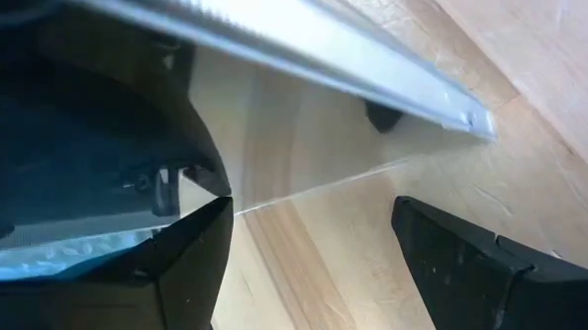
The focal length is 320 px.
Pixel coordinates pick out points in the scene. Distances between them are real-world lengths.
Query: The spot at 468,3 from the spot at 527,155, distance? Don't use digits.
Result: Five centimetres
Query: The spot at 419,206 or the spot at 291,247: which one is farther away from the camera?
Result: The spot at 291,247
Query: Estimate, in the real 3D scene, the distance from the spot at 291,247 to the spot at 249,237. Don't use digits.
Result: Three centimetres
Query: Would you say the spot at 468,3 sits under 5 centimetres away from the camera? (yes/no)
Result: No
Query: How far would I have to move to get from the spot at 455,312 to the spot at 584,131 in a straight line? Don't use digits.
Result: Six centimetres
